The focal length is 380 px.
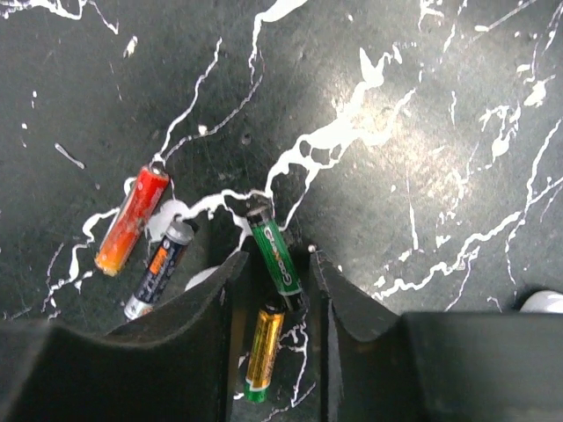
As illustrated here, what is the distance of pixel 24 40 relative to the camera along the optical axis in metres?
0.14

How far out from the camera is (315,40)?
0.13 m

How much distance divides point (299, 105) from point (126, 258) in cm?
8.7

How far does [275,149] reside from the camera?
143 mm

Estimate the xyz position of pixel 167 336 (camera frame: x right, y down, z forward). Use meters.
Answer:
(-0.020, 0.022, 0.066)

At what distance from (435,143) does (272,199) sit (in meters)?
0.07

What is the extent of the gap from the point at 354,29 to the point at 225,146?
0.202 feet

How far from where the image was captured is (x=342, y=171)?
0.474 feet

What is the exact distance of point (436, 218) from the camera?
148 mm

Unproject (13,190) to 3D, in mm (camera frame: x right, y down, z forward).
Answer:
(-102, -8, 149)

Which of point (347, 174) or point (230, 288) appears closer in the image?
point (230, 288)

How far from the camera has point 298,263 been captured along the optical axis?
153mm

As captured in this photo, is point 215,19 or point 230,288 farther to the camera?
point 215,19

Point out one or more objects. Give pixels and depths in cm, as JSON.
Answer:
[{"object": "marbled table", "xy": [469, 132], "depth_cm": 14.0}, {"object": "green battery", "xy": [276, 253], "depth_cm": 14.4}, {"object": "orange-red battery", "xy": [132, 221], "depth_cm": 14.1}]

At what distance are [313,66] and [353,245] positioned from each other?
6.9 centimetres

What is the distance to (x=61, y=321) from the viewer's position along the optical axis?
161 mm

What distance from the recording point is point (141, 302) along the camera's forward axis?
0.488 feet
